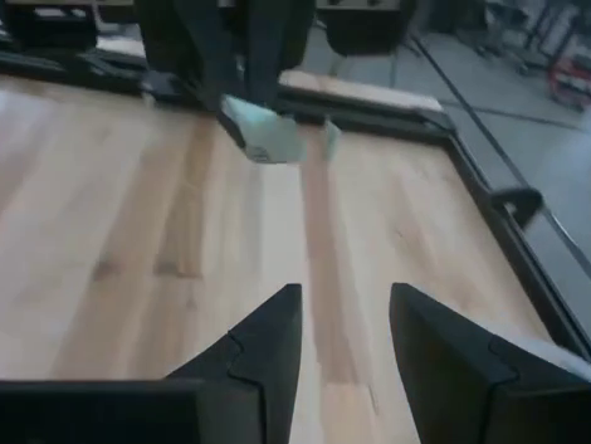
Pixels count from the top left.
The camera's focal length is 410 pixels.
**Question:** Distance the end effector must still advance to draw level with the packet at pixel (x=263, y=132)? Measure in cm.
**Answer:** 4.9

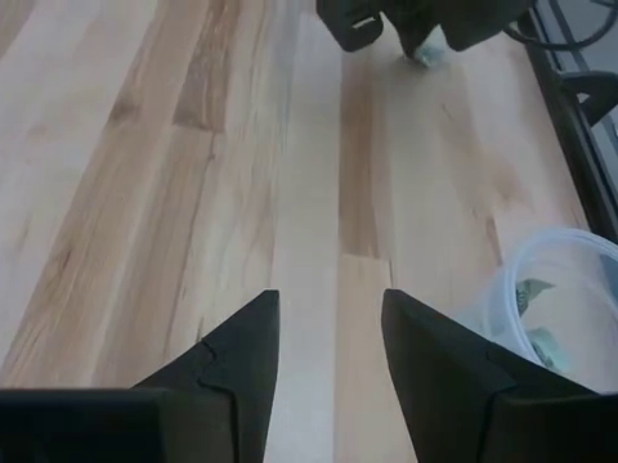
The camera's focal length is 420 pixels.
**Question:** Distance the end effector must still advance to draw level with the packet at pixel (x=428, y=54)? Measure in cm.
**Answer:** 36.4

